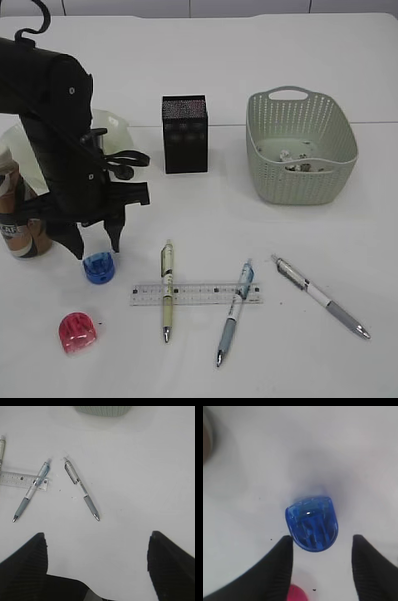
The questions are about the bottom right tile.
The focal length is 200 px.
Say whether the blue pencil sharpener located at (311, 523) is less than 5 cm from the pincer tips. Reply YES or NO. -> YES
